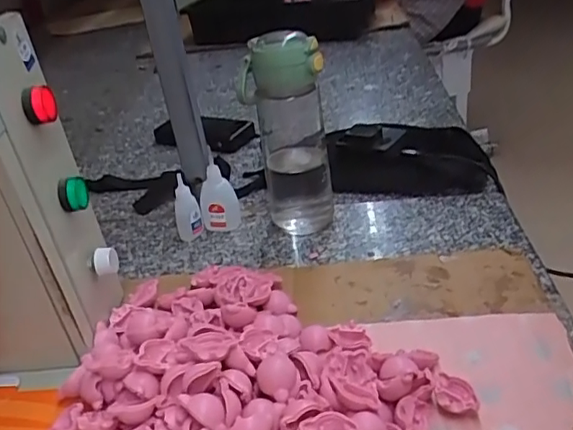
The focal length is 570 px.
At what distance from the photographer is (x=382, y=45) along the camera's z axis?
1.114 m

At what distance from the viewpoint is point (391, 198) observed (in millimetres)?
674

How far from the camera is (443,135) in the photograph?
74.0 centimetres

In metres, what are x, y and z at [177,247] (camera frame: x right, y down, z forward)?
(-0.122, 0.037, 0.642)

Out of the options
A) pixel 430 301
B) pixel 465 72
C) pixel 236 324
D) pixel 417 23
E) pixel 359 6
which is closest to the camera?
pixel 236 324

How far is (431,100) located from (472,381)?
549 mm

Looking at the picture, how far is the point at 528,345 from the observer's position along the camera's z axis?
0.457 m

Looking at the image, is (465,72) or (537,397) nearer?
(537,397)

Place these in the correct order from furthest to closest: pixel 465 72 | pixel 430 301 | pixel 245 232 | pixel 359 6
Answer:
pixel 465 72 > pixel 359 6 > pixel 245 232 > pixel 430 301

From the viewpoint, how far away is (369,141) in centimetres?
72.5

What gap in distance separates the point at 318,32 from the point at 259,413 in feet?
2.723

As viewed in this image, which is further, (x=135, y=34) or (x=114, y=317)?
(x=135, y=34)

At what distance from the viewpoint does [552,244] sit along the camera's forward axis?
199.8cm

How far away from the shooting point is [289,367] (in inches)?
16.14

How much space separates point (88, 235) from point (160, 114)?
51.0cm

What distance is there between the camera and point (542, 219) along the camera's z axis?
2007 mm

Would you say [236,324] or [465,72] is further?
[465,72]

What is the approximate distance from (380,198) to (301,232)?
111 millimetres

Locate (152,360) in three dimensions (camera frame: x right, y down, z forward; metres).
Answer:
(-0.097, 0.105, 0.415)

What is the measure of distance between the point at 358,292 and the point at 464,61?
1.336 metres

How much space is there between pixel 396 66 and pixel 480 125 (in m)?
1.076

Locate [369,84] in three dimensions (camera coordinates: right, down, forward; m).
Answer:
(0.138, -0.217, 0.954)

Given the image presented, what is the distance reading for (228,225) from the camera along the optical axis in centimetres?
65.2
